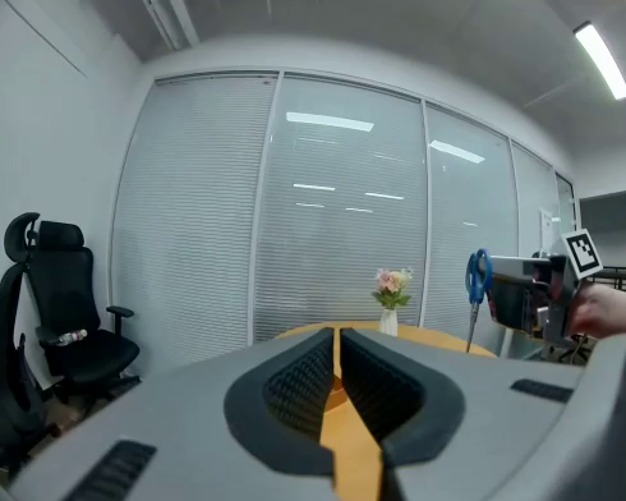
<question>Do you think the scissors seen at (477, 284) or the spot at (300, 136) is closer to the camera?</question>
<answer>the scissors seen at (477, 284)</answer>
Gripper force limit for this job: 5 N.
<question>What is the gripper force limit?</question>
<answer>5 N</answer>
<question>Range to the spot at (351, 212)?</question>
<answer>113.2 cm</answer>
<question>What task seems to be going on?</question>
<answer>A pair of blue-handled scissors is being held up by a hand-held gripper over the table.</answer>
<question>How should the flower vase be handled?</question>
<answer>Gently, keeping it upright</answer>
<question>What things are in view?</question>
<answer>Scissors, flowers in a vase, office chairs, table, grippers</answer>
